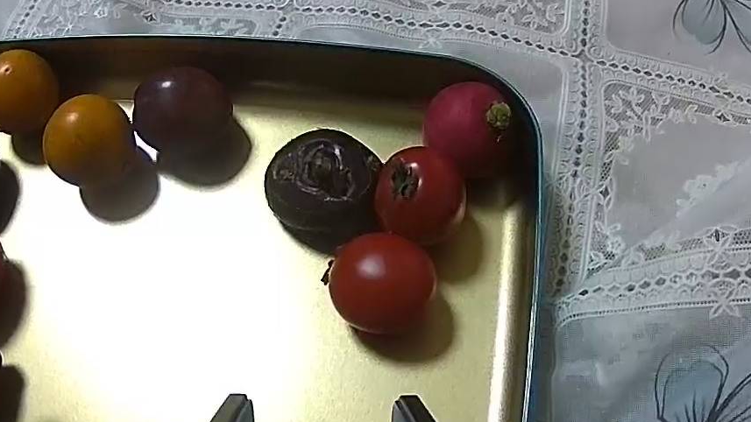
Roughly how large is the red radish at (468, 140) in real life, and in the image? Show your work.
True size ≈ 3.6 cm
Edges: (466, 82), (470, 178)
Size in the image = √((470 - 466)² + (178 - 82)²) = 96 px
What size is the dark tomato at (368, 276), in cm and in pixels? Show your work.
True size ≈ 3.5 cm
Edges: (334, 258), (426, 307)
Size in the image = √((426 - 334)² + (307 - 258)²) = 104 px
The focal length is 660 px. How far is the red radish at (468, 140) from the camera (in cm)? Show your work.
Distance = focal length × true size / size in the image = 660 × 3.6 / 96 = 24.8 cm
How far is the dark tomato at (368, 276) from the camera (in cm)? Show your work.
Distance = focal length × true size / size in the image = 660 × 3.5 / 104 = 22.2 cm
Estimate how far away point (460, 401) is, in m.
0.217
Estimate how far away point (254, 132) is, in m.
0.266
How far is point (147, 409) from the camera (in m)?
0.229
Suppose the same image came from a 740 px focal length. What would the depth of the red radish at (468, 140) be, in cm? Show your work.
Distance = focal length × true size / size in the image = 740 × 3.6 / 96 = 27.8 cm
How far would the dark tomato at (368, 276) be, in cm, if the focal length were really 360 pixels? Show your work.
Distance = focal length × true size / size in the image = 360 × 3.5 / 104 = 12.1 cm
